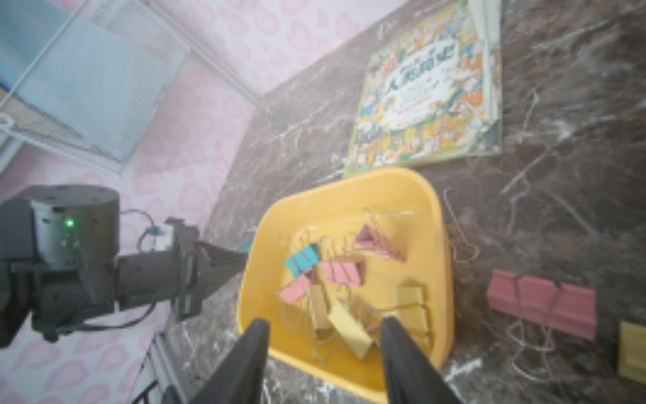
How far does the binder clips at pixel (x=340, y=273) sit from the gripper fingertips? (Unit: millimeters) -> 169 mm
